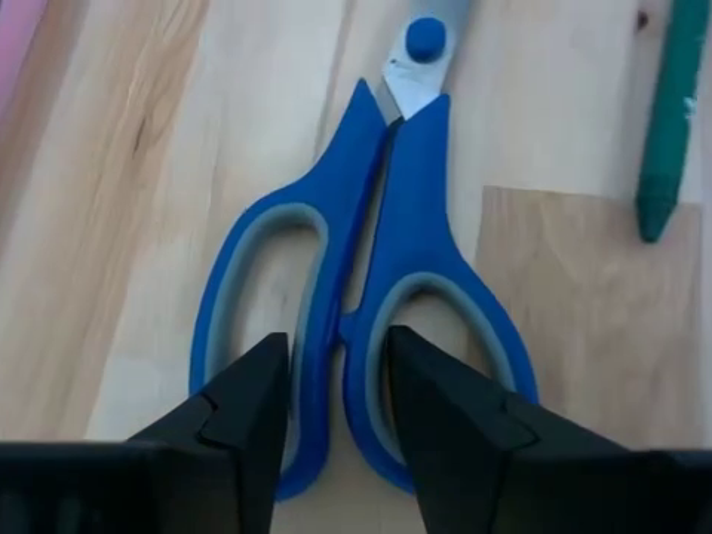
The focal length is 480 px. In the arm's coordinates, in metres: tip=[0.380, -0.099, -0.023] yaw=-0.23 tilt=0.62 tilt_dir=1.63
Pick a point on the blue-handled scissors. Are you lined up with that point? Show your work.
Blue-handled scissors: pixel (417, 261)
Where the gripper would land, going straight down: (341, 356)
Error right in the picture: about 0.018 m
Error up in the picture: about 0.016 m
Picture right, in the arm's axes = (cos(yaw), sin(yaw)) = (cos(-0.23), sin(-0.23)) = (0.974, -0.228)
Picture up, in the arm's axes = (-sin(yaw), cos(yaw)) = (0.228, 0.974)
Move = error right * picture right + error up * picture up = 0.018 * (0.974, -0.228) + 0.016 * (0.228, 0.974) = (0.021, 0.011) m
Target = tip + move = (0.380, -0.099) + (0.021, 0.011) = (0.401, -0.088) m
Length of the move = sqrt(0.021^2 + 0.011^2) = 0.024 m
Lined up (within 0.02 m)? 0.024 >= 0.02, so no
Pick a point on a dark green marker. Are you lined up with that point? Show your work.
Dark green marker: pixel (674, 101)
Where the gripper would land, going straight down: (341, 356)
Error right in the picture: about 0.066 m
Error up in the picture: about 0.044 m
Picture right, in the arm's axes = (cos(yaw), sin(yaw)) = (cos(-0.23), sin(-0.23)) = (0.974, -0.228)
Picture up, in the arm's axes = (-sin(yaw), cos(yaw)) = (0.228, 0.974)
Move = error right * picture right + error up * picture up = 0.066 * (0.974, -0.228) + 0.044 * (0.228, 0.974) = (0.074, 0.028) m
Target = tip + move = (0.380, -0.099) + (0.074, 0.028) = (0.454, -0.071) m
Length of the move = sqrt(0.074^2 + 0.028^2) = 0.079 m
Lined up (within 0.02 m)? 0.079 >= 0.02, so no
